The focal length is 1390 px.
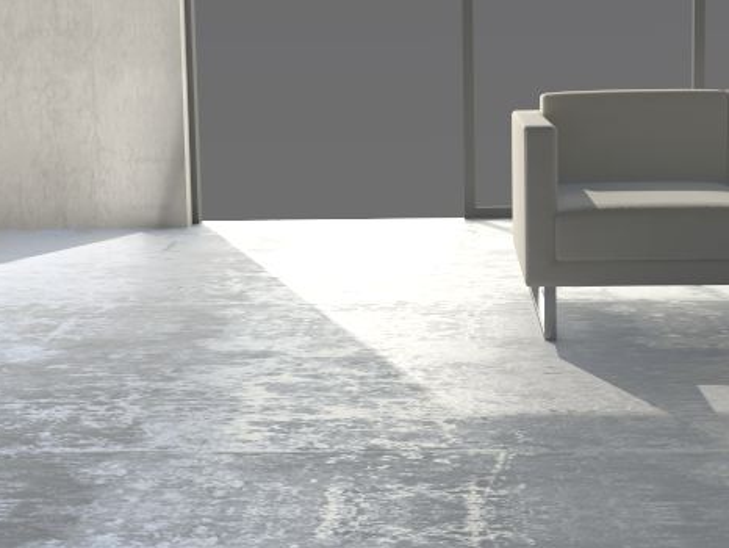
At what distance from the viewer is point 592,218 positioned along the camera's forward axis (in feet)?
12.3

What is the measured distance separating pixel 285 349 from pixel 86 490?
47.3 inches

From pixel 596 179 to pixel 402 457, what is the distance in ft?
5.84

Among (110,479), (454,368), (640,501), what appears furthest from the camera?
(454,368)

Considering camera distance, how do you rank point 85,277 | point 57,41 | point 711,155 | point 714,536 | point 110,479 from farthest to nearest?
point 57,41
point 85,277
point 711,155
point 110,479
point 714,536

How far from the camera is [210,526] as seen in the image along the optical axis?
96.6 inches

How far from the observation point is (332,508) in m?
2.54

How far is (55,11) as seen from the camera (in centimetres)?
614

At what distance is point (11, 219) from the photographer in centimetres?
632

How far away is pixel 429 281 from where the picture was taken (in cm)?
480

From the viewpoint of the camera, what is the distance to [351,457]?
2.83m

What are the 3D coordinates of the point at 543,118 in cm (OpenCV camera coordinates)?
(53, -46, 411)

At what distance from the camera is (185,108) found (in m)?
6.22

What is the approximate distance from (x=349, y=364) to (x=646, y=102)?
1.36 m

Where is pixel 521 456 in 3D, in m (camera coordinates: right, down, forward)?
(0.32, 0.37, 2.82)

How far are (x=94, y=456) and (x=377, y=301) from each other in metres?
1.72

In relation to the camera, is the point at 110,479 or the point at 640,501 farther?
the point at 110,479

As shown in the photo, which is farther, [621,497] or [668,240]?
[668,240]

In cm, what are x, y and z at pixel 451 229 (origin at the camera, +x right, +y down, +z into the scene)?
(38, -20, 604)

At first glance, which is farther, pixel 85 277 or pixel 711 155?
pixel 85 277

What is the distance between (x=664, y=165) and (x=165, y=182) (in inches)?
105

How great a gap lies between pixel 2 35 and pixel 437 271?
8.12 feet

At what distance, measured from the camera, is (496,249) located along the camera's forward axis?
5.45 meters
